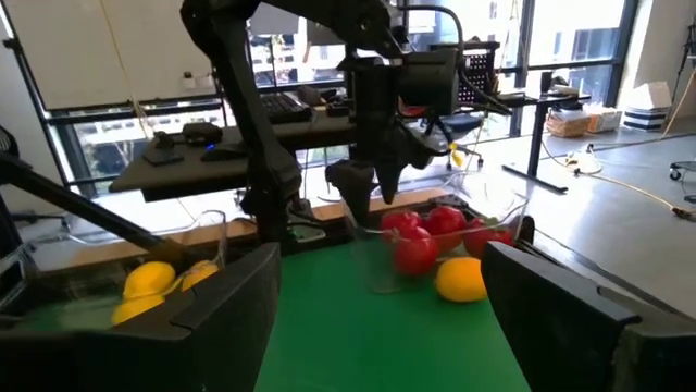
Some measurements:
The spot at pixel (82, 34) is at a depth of 8.1 ft.
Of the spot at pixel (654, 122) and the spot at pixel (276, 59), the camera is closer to the spot at pixel (276, 59).
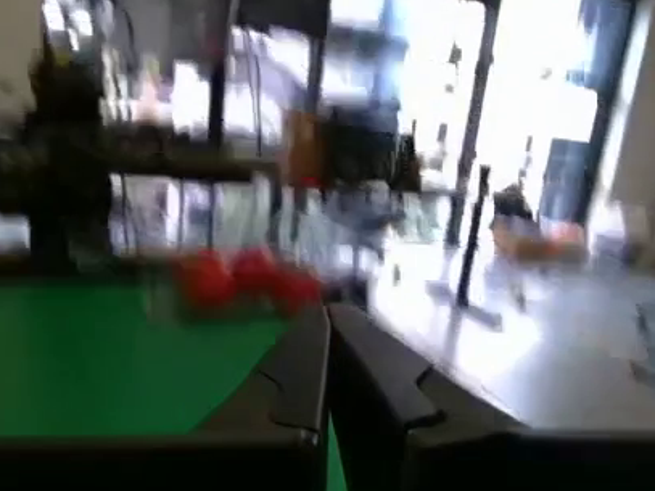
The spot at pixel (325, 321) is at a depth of 0.3 ft.
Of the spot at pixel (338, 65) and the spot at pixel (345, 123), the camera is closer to the spot at pixel (345, 123).
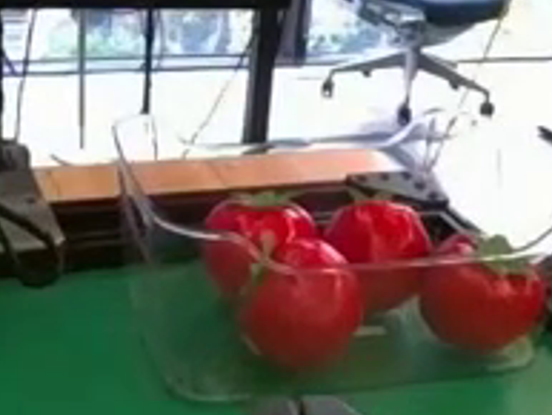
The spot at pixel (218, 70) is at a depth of 11.4 ft.
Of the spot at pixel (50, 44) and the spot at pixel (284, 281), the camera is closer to the spot at pixel (284, 281).
